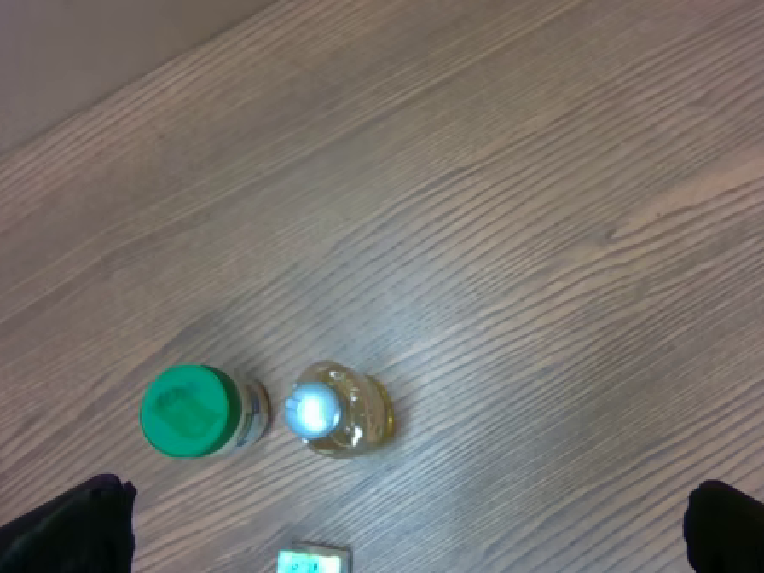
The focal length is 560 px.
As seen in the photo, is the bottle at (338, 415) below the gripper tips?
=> No.
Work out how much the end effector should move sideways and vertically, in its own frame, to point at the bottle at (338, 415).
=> Go 58 millimetres left and 150 millimetres down.
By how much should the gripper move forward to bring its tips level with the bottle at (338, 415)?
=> Around 235 millimetres to go.
